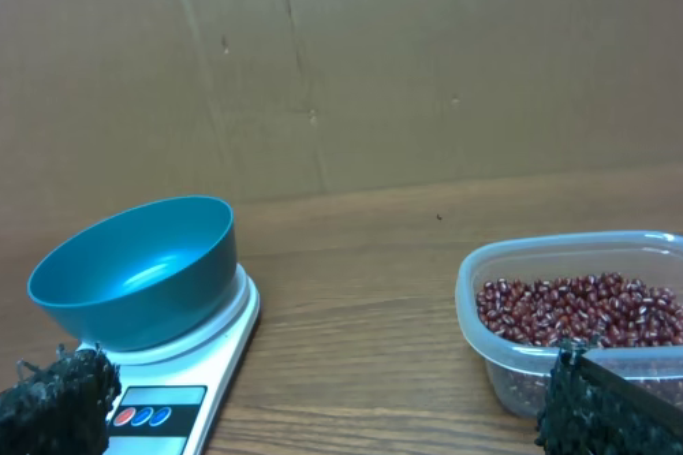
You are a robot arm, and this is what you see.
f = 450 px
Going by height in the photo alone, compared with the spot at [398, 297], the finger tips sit lower.
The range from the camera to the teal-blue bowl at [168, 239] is 44.4 cm.
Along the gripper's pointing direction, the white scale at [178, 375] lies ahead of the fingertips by 18.0 cm.
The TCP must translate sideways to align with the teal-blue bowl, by 17.1 cm to the left.
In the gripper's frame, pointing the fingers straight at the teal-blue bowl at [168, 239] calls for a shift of 17.1 cm to the left and 13.9 cm down.
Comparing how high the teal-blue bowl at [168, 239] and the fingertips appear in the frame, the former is higher.
